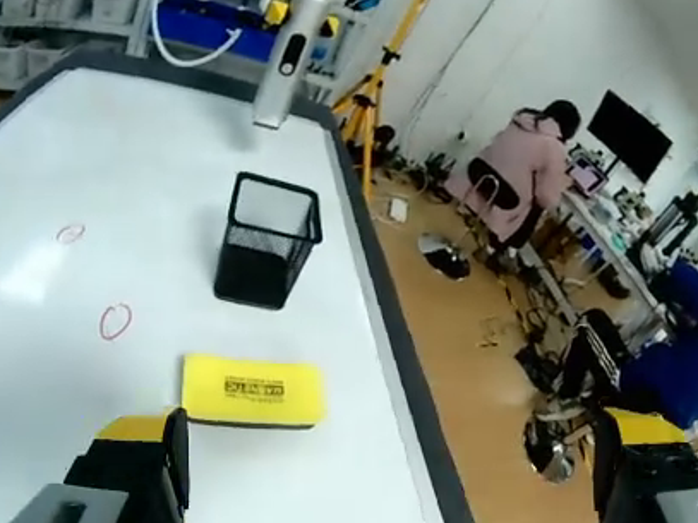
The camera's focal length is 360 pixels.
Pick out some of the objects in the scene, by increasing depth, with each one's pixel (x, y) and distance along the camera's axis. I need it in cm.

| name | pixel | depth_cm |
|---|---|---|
| yellow whiteboard eraser | [216, 390] | 22.7 |
| black mesh pen holder | [273, 227] | 33.0 |
| black chair | [487, 191] | 168.6 |
| black monitor | [619, 127] | 198.0 |

